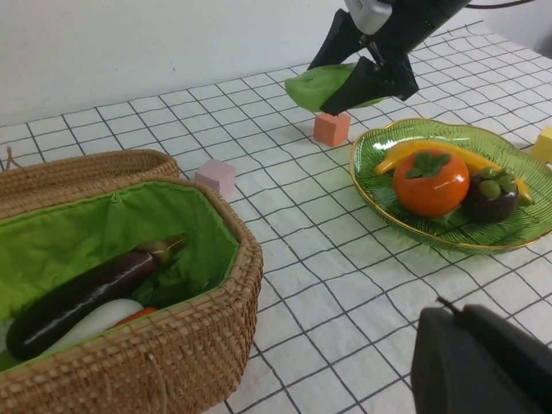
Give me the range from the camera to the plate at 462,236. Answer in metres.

0.569

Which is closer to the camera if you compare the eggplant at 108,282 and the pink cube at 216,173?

eggplant

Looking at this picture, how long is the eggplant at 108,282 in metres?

0.159

